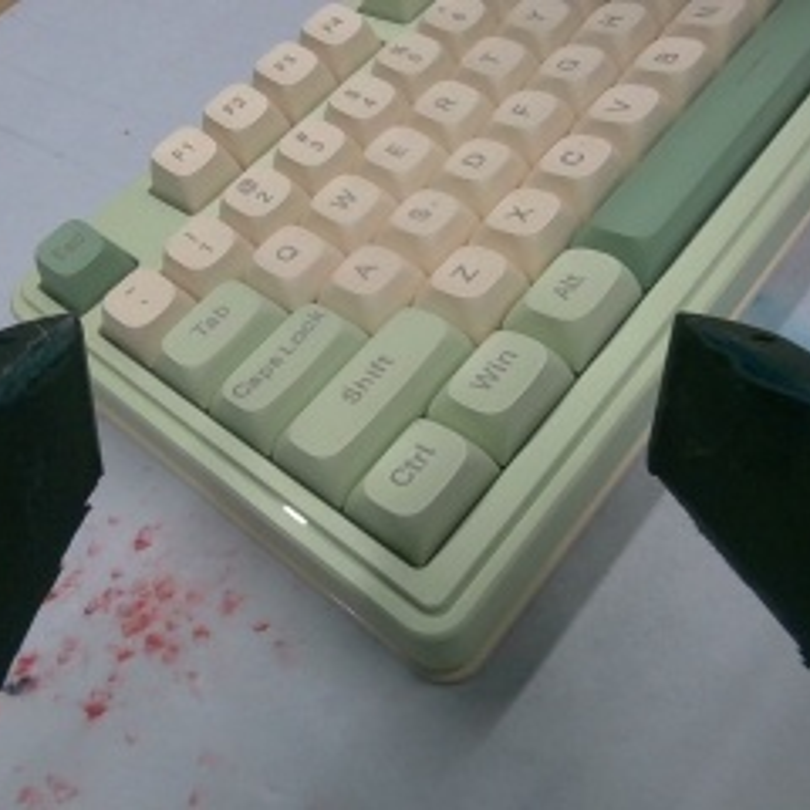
The keyboard at pixel [383, 278] lies, in relation to the green space bar, on the left side of it in the image.
In the frame, the green space bar relative to the Ctrl key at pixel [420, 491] is on the right.
the on-screen vertical direction for getting the Ctrl key to the keyboard at pixel [383, 278] is up
